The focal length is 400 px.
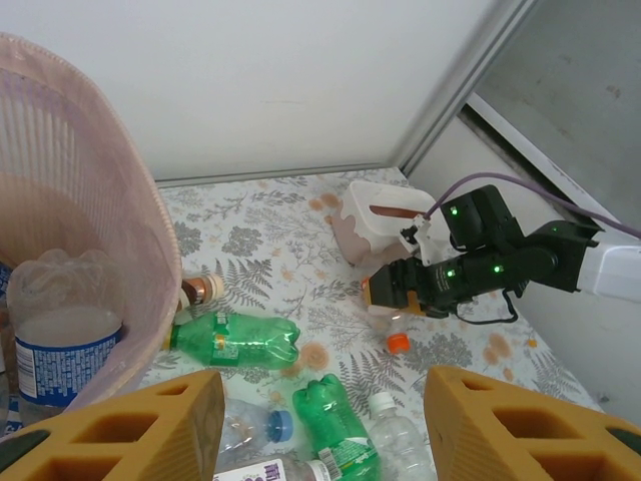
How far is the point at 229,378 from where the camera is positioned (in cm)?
46.3

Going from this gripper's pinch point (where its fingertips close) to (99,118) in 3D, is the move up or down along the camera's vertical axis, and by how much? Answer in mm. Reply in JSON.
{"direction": "up", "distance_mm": 107}

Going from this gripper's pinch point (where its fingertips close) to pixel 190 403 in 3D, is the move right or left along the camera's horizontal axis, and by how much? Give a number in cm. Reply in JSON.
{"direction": "left", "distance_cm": 2.6}

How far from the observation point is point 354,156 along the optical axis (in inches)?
36.41

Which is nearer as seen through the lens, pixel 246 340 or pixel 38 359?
pixel 38 359

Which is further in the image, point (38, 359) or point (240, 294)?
point (240, 294)

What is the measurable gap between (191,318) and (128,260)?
26.6 centimetres

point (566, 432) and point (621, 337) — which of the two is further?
point (621, 337)

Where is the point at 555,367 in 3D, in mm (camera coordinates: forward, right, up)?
(717, 439, -232)

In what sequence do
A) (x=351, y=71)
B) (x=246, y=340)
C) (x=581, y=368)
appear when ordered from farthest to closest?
(x=581, y=368) → (x=351, y=71) → (x=246, y=340)

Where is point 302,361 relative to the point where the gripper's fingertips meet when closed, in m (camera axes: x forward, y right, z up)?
(0.423, -0.019, -0.123)

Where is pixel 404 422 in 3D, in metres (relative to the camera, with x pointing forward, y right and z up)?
(0.498, 0.112, -0.231)

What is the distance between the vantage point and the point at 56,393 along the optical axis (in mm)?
240

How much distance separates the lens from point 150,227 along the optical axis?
0.202m

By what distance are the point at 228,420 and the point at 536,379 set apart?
21.12 inches

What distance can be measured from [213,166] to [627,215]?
29.83 inches

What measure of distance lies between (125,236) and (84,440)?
0.627ft

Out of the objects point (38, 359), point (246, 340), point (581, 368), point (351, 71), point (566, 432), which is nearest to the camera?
point (566, 432)

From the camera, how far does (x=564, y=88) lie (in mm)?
753

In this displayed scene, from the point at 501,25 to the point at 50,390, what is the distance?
2.976 feet

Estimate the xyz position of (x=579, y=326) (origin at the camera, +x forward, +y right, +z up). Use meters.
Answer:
(0.820, 0.553, -0.179)

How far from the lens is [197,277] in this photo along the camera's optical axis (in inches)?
20.94

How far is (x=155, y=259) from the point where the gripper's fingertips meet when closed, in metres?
0.139

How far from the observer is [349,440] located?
1.343ft

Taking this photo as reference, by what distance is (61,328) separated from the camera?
23.5cm

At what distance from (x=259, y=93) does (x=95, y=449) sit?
0.640 meters

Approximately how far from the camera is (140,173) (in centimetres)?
20.6
